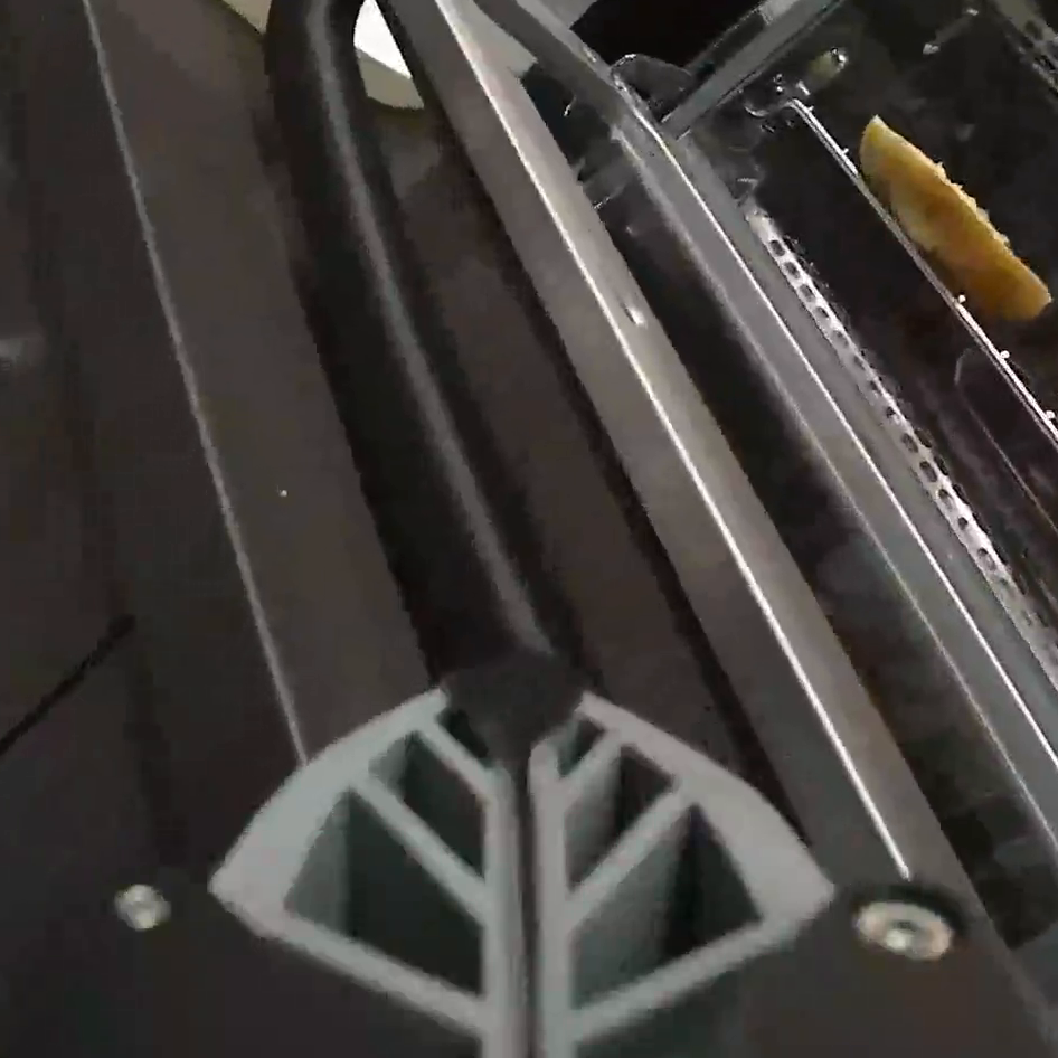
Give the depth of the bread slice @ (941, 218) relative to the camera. Approximately 37.4 cm.
